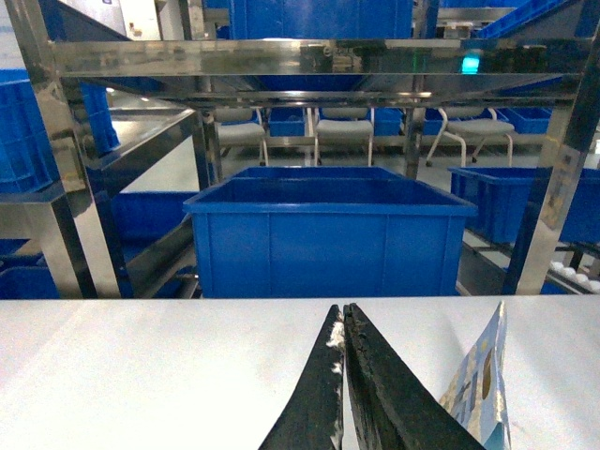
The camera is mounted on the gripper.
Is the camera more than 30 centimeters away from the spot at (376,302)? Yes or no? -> yes
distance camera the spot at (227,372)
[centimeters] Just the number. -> 45.2
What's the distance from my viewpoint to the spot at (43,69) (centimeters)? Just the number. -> 43.7
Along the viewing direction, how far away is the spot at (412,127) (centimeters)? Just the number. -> 118.3
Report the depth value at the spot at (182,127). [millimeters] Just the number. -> 1041
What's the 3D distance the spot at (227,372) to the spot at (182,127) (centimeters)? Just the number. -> 78.6
